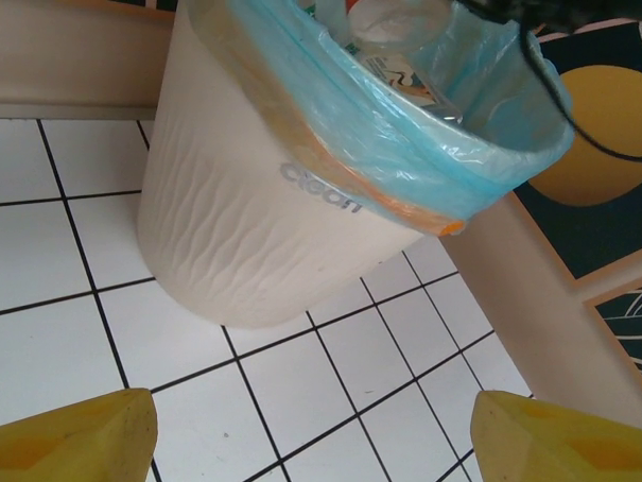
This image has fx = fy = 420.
The light blue bag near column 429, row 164: nearer than 10 cm to the end effector's fingertips? (yes/no)
no
